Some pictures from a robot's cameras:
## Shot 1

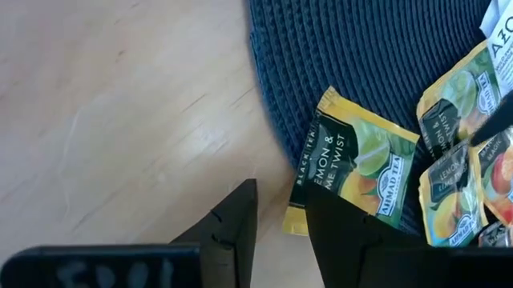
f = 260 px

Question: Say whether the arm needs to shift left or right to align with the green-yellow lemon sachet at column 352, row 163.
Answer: It's right for the green-yellow lemon sachet at column 352, row 163.

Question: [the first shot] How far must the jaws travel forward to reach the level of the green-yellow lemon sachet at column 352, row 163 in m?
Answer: The green-yellow lemon sachet at column 352, row 163: 0.015 meters.

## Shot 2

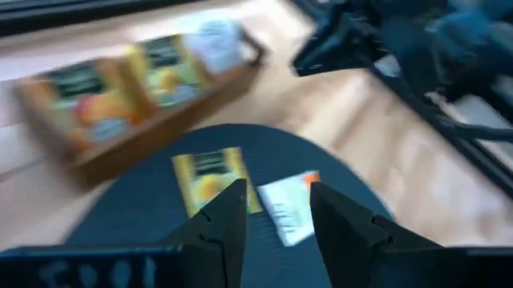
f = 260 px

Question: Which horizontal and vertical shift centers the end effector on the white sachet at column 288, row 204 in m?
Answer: I'd say 0.023 meters to the right and 0.103 meters down.

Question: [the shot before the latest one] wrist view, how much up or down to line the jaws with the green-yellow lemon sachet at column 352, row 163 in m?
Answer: Roughly 0.006 meters up.

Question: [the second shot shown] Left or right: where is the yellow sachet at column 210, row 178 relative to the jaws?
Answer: Left, that's it.

